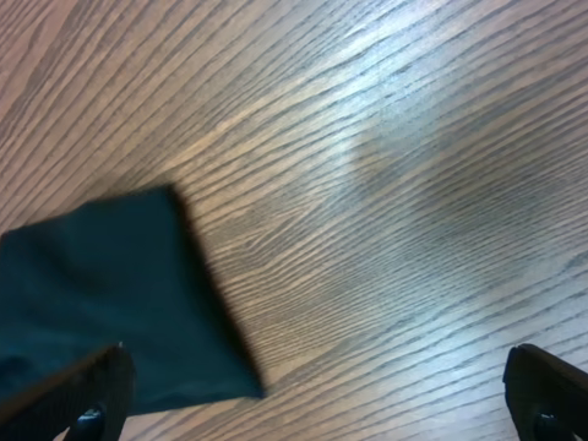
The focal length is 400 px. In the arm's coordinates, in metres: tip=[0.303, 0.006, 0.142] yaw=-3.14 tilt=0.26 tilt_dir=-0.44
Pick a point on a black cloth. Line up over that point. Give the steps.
Black cloth: at (97, 282)
Spot straight below the gripper: (380, 200)
Offset right in the image ≈ -0.208 m
Offset up in the image ≈ -0.078 m
Image right, in the arm's axes = (cos(yaw), sin(yaw)) = (cos(-3.14), sin(-3.14)) = (-1.000, -0.002)
Image up, in the arm's axes = (-sin(yaw), cos(yaw)) = (0.002, -1.000)
Move = offset right · image right + offset up · image up = -0.208 · (-1.000, -0.002) + (-0.078) · (0.002, -1.000) = (0.208, 0.078) m
New position = tip + move = (0.303, 0.006) + (0.208, 0.078) = (0.511, 0.084) m
Length of the move = √(0.208² + 0.078²) = 0.222 m
Lined up before the move (within 0.02 m)? 0.222 ≥ 0.02, so no
